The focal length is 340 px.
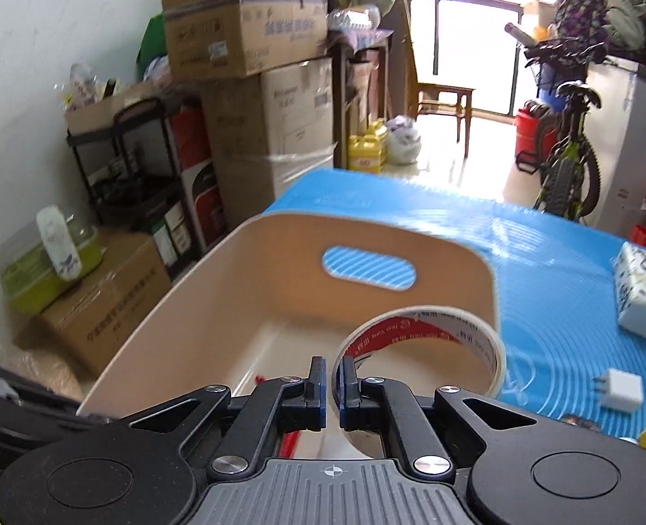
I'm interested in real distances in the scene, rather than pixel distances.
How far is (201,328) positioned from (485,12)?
10.549 ft

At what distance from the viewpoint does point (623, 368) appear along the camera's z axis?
254 mm

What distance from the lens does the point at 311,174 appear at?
0.624 meters

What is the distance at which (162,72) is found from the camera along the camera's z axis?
930mm

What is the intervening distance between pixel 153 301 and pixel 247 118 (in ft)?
1.983

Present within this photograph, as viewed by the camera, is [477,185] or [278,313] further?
[477,185]

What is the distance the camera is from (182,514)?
4.0 centimetres

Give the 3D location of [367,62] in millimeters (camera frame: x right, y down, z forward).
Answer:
(210, -996, 1485)

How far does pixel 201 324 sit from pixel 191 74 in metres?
0.819

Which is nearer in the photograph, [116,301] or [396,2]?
[116,301]

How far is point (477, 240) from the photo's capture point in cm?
44.1

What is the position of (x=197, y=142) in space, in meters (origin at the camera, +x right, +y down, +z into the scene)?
(-0.407, -0.394, 1.018)

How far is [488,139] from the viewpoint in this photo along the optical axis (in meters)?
2.195

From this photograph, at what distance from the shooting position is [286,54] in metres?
0.846

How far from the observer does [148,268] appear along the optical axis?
91.7 cm

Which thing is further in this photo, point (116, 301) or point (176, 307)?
point (116, 301)

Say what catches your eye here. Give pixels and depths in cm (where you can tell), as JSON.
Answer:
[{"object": "black rack", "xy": [124, 167]}, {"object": "bicycle", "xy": [569, 148], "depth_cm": 77.2}]

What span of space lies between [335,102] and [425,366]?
1.153 m
